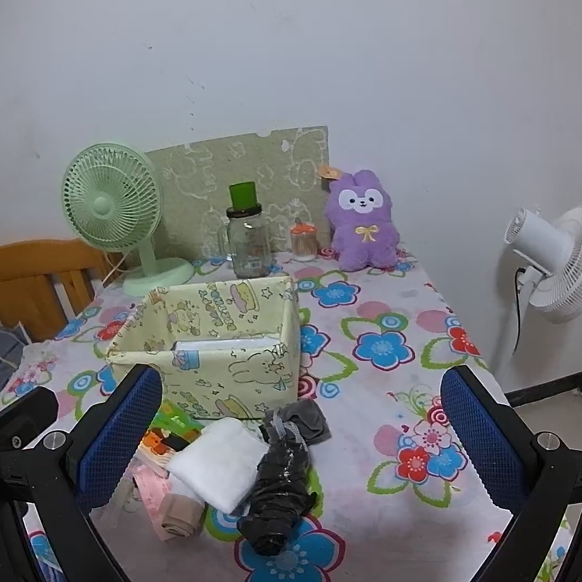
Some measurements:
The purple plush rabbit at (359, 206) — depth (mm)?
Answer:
Around 662 mm
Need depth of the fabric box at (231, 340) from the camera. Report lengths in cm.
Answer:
Around 46 cm
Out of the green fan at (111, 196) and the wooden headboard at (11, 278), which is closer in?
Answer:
The green fan
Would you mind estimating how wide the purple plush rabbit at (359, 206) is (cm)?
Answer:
Around 12 cm
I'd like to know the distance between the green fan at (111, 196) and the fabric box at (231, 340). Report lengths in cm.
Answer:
Around 34 cm
